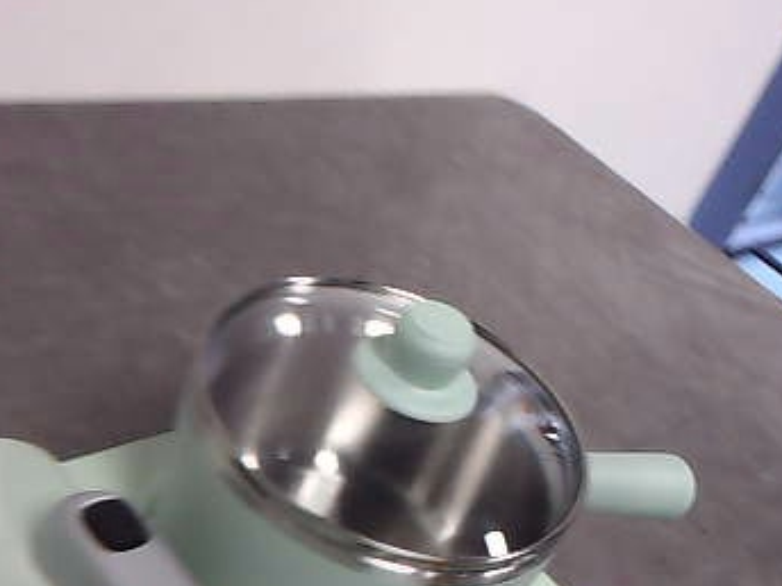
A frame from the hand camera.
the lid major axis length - 14.9 centimeters
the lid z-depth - 36.8 centimeters
